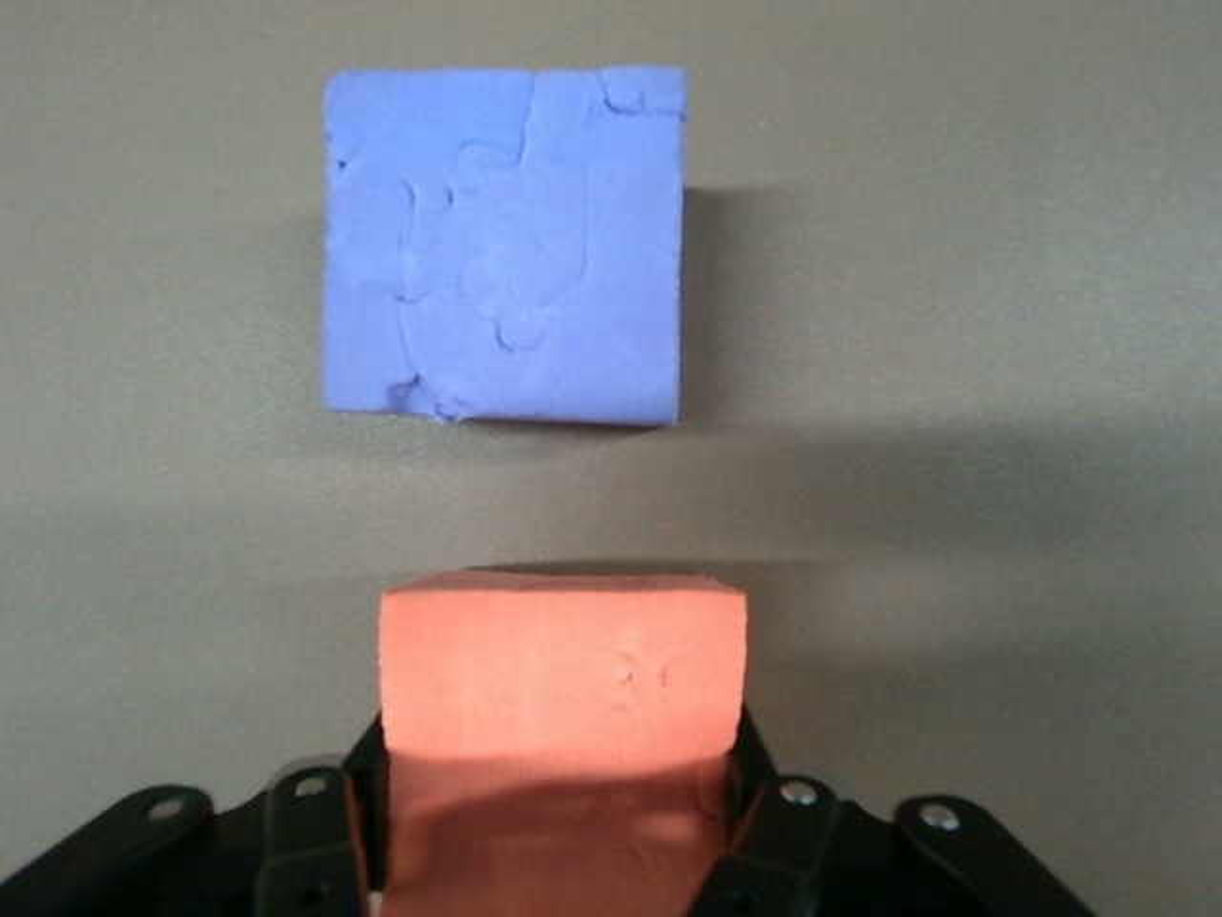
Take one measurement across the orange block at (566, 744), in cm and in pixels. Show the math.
Real size ≈ 6.1 cm
Opposite edges: (386, 744), (732, 744)
Size in the image = 732 − 386 = 346 px
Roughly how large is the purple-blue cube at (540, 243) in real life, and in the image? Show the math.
Real size ≈ 6.0 cm
Opposite edges: (328, 242), (681, 245)
Size in the image = √((681 − 328)² + (245 − 242)²) = 353 px
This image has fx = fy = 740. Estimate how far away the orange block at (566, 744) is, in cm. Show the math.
Distance from the camera = focal length × real size / size in the image = 740 × 6.1 / 346 = 13.0 cm
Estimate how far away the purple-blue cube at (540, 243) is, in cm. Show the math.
Distance from the camera = focal length × real size / size in the image = 740 × 6.0 / 353 = 12.6 cm
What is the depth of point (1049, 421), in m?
0.17
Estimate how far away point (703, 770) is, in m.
0.13
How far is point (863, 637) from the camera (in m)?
0.18
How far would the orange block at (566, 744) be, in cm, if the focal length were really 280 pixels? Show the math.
Distance from the camera = focal length × real size / size in the image = 280 × 6.1 / 346 = 4.9 cm
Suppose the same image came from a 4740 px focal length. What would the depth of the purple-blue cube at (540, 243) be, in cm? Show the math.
Distance from the camera = focal length × real size / size in the image = 4740 × 6.0 / 353 = 80.6 cm
